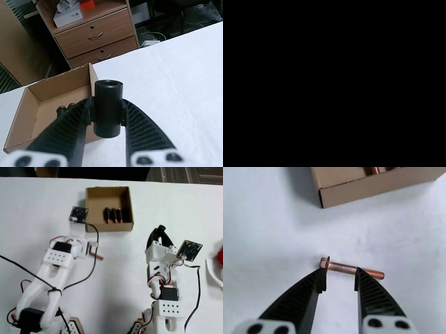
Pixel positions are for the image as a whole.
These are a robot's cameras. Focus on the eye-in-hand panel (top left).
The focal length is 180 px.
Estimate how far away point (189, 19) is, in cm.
134.3
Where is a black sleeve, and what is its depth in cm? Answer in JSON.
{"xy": [108, 101], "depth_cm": 12.9}
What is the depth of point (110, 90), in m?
0.13
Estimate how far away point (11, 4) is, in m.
1.08
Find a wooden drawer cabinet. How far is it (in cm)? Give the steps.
Position in the image: (94, 33)
Opposite edges: (61, 47), (130, 21)
Apparent size = √((130 - 61)² + (47 - 21)²) = 74 px
Physical size ≈ 39.5 cm
Depth = focal length · physical size / apparent size = 180 · 39.5 / 74 = 96.1 cm
